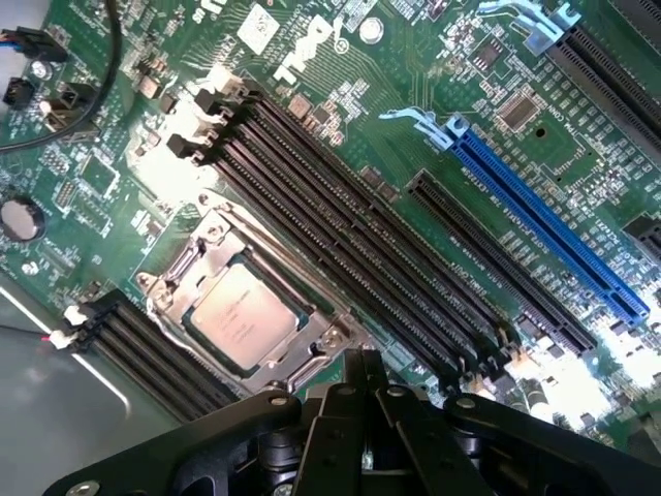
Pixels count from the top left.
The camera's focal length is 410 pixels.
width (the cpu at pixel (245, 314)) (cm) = 3.8
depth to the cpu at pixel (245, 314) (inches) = 7.2
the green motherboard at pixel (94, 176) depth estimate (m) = 0.187
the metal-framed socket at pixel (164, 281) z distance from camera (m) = 0.191
